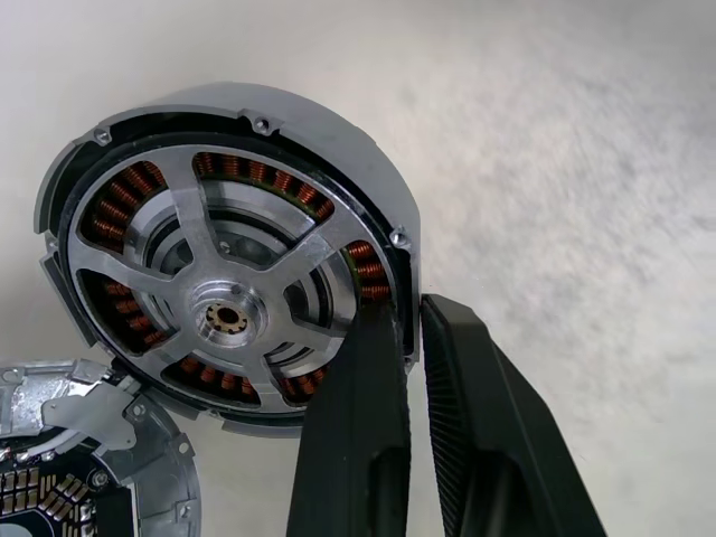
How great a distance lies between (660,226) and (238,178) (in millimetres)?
175

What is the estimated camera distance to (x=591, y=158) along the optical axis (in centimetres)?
17.6

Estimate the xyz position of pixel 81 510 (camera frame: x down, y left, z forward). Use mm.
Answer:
(57, 67, 105)

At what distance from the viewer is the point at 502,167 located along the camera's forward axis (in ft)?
0.572

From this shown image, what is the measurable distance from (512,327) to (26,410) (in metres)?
0.158

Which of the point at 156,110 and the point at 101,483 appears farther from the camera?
the point at 101,483

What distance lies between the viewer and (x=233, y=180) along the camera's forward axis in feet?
0.291

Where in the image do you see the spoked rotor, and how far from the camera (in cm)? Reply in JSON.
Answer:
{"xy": [229, 317], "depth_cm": 10.2}

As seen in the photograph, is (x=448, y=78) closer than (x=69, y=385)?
No

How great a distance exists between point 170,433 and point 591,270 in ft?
0.538

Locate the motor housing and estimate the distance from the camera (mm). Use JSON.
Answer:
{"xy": [326, 134], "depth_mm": 87}

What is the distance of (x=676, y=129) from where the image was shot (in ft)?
0.583

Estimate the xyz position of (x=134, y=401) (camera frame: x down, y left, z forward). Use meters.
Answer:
(0.033, 0.059, 0.116)

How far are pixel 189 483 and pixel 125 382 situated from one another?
1.31 inches

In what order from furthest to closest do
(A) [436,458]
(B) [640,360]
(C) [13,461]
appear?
(B) [640,360] > (C) [13,461] > (A) [436,458]

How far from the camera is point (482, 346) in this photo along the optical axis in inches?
2.87

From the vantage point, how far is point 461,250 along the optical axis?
173mm

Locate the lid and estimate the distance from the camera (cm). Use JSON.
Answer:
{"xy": [84, 459], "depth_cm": 10.8}

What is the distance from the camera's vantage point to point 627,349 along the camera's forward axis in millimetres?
175

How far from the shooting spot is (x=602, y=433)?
6.78 inches
